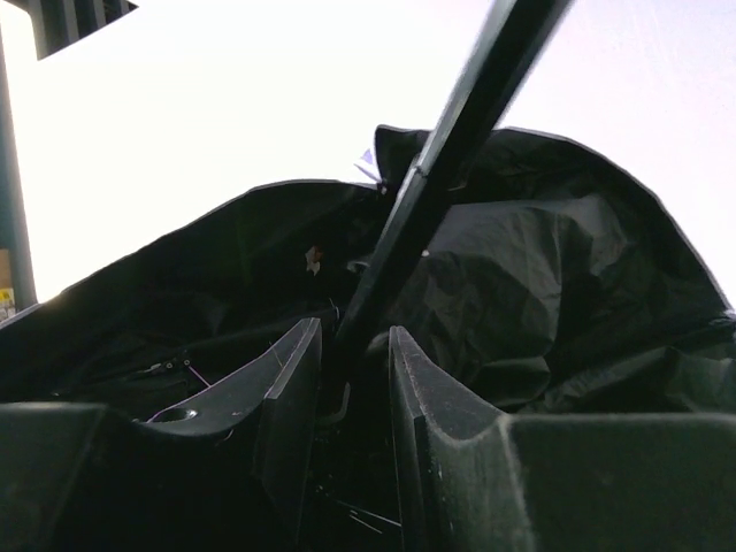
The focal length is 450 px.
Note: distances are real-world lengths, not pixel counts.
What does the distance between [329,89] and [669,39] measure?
1.308 ft

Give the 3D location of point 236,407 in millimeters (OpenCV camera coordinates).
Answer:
(-24, 22, 78)

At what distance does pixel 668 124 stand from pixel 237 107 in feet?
1.797

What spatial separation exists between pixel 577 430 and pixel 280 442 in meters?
0.062

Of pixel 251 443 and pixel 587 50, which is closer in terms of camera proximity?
pixel 251 443

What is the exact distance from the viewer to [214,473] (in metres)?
0.053

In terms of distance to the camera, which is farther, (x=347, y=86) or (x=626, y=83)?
(x=347, y=86)

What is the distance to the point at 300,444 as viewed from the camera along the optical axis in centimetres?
10.8

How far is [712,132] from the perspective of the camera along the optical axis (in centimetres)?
46.2

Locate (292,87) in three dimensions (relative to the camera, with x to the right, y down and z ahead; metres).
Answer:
(-0.110, -0.271, 0.627)

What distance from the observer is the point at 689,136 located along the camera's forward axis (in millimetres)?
469

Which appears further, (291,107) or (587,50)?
(291,107)

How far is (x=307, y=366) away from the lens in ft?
0.378

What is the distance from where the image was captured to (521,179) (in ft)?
0.933

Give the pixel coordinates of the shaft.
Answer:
[460, 127]

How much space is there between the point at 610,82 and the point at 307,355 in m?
0.531

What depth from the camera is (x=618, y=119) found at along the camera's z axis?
1.619ft

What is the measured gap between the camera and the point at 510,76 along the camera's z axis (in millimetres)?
71
